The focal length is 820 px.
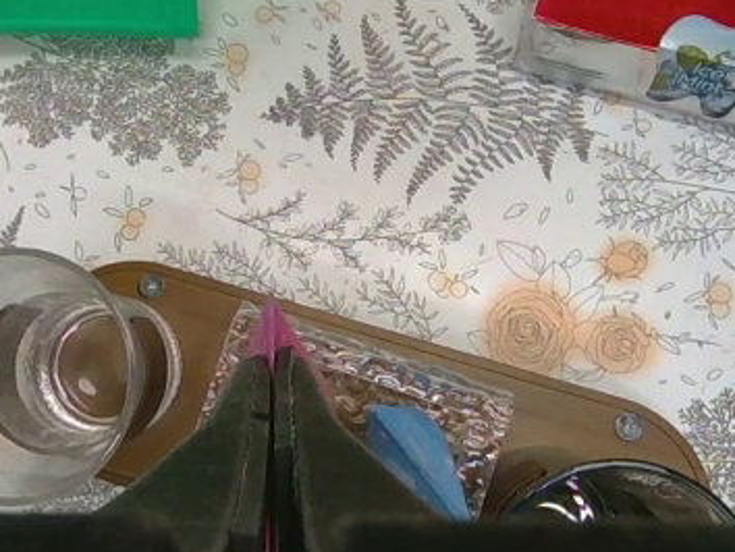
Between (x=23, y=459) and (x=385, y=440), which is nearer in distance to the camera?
(x=385, y=440)

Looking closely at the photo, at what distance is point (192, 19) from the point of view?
0.37m

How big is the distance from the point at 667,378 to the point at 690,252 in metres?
0.06

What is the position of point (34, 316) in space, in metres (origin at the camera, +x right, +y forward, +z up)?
(-0.134, 0.316, -0.016)

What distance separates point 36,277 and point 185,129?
14.6 cm

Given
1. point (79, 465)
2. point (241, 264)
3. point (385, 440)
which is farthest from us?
point (241, 264)

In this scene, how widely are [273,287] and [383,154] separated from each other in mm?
83

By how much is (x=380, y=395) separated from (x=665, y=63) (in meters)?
0.20

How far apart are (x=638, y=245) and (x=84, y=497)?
0.29 metres

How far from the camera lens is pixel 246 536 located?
7.2cm

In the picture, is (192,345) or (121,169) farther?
(121,169)

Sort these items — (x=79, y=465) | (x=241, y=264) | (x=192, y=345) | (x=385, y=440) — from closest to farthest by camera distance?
(x=385, y=440)
(x=79, y=465)
(x=192, y=345)
(x=241, y=264)

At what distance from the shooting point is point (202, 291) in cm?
36.6

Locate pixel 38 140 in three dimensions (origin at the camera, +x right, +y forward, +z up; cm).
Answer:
(-16.6, 39.7, 6.9)

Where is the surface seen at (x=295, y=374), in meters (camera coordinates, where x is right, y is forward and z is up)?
(-0.012, 0.133, -0.016)

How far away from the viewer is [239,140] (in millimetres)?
398

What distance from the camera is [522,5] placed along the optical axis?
0.41 meters

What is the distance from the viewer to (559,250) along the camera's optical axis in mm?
394

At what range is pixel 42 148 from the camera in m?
0.40

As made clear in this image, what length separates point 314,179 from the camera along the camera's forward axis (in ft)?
1.30

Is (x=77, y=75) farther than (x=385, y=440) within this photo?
Yes

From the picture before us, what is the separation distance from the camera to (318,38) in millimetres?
402

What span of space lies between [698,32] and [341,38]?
15.9cm
